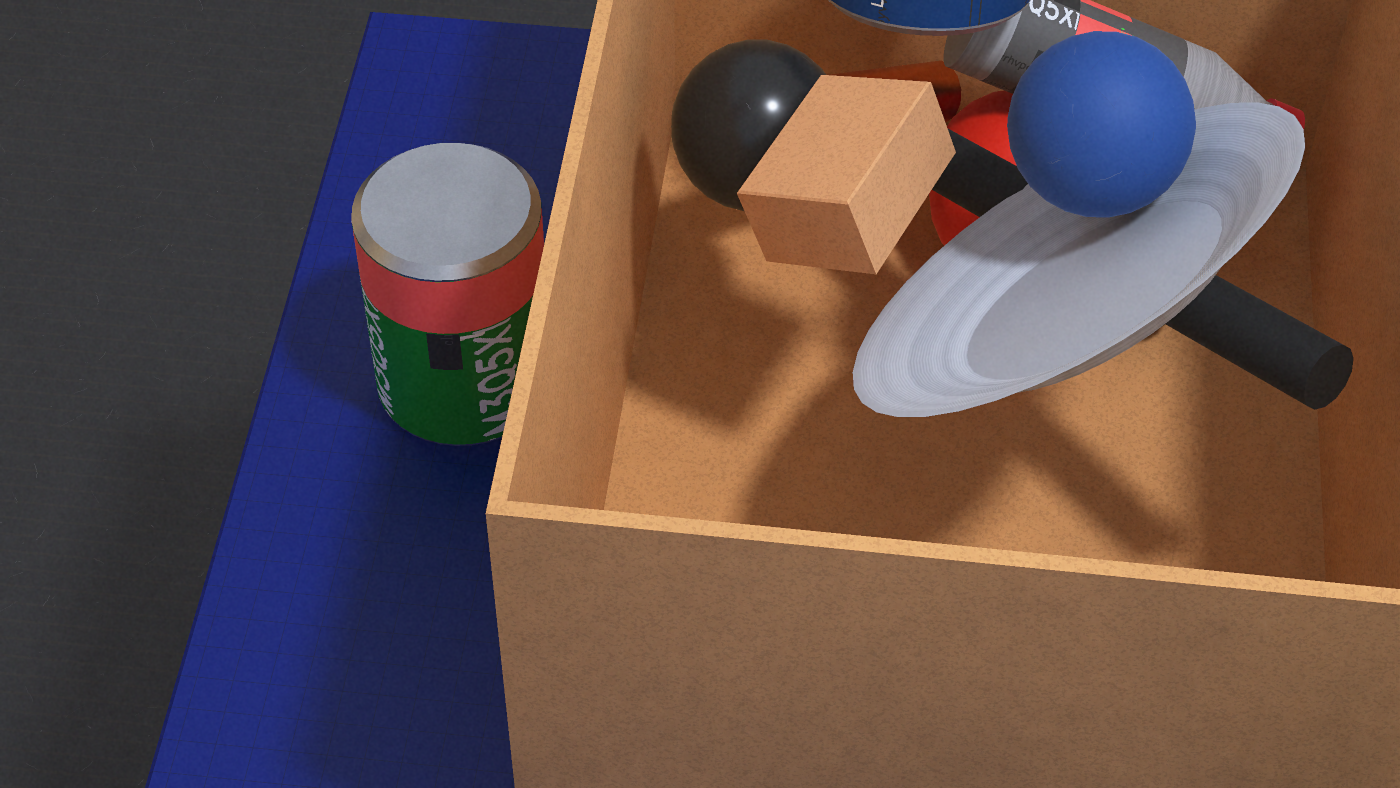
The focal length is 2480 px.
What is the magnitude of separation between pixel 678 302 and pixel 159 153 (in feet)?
3.394

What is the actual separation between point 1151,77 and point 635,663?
10.87 inches

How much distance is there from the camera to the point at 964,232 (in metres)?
0.948

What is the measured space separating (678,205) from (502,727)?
27.9 cm

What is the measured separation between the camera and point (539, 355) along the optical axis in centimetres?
77.4

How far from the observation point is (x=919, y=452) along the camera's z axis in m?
1.022

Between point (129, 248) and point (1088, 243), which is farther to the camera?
point (129, 248)

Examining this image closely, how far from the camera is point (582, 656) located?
2.576 ft

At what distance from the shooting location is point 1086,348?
0.833 m

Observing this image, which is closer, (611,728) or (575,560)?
(575,560)

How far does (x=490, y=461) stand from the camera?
40.24 inches

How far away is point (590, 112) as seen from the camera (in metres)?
0.842

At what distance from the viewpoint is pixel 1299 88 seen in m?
1.089

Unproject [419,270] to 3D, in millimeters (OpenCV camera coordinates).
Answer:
(-107, -47, 944)

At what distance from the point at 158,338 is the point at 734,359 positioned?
36.55 inches

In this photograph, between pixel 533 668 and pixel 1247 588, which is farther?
pixel 533 668

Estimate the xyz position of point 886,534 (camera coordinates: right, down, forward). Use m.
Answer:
(0.075, 0.056, 0.996)
